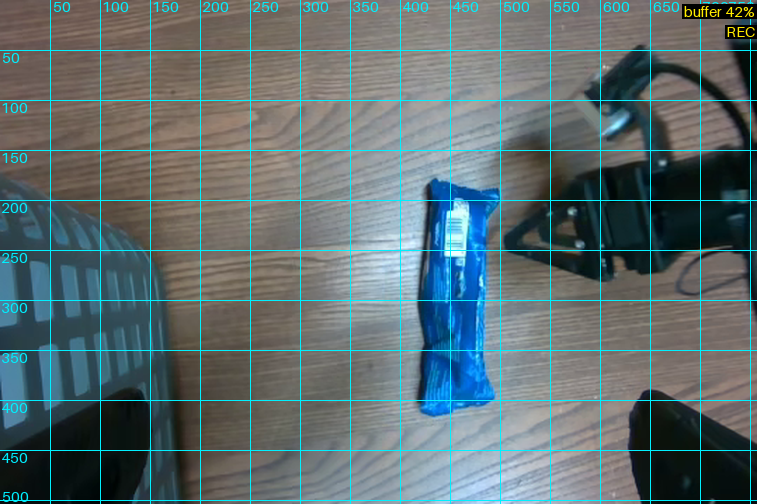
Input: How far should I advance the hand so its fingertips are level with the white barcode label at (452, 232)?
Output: ~268 mm.
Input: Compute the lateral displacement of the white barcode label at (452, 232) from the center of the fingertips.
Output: 55 mm to the right.
